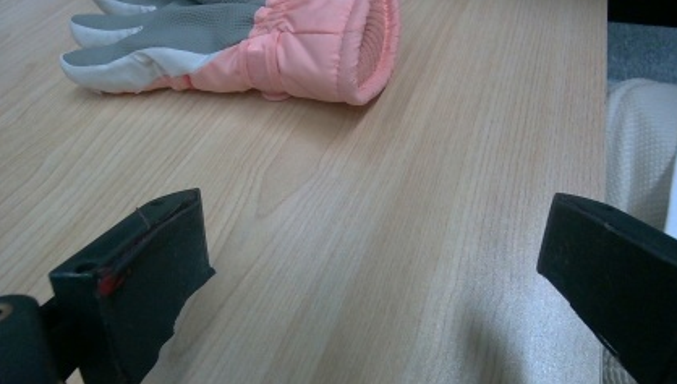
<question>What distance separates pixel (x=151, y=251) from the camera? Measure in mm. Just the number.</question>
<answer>68</answer>
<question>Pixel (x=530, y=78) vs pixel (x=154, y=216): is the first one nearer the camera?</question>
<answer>no</answer>
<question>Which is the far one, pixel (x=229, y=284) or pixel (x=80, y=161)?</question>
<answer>pixel (x=80, y=161)</answer>
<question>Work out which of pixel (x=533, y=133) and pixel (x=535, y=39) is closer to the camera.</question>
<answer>pixel (x=533, y=133)</answer>
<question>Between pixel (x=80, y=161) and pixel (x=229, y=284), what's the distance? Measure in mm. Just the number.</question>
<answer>118</answer>
